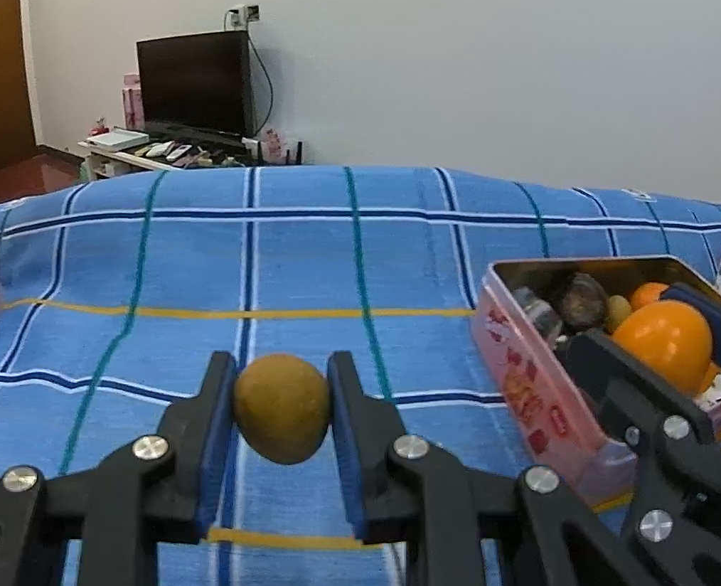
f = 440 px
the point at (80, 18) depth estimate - 210.6 cm
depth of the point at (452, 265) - 31.9 cm
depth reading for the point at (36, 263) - 27.7 cm
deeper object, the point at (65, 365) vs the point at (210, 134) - The point at (210, 134)
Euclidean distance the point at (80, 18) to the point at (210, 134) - 181.1 cm
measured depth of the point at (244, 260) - 29.7 cm
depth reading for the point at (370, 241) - 31.5 cm
